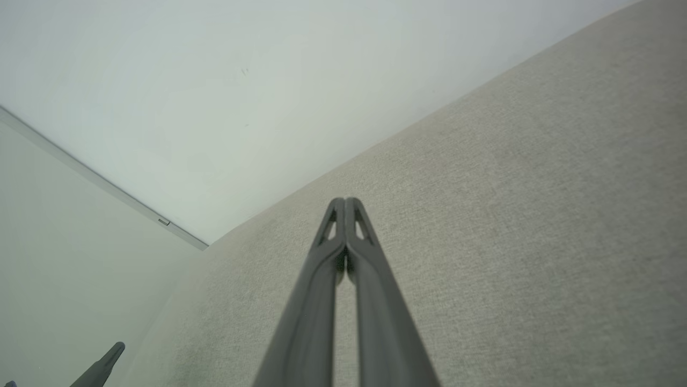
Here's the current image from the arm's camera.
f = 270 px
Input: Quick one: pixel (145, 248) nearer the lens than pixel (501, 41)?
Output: no
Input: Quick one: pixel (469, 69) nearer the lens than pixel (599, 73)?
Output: no
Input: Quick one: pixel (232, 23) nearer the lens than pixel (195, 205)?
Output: yes
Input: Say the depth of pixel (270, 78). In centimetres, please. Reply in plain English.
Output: In camera coordinates, pixel (270, 78) has a depth of 59.5 cm.
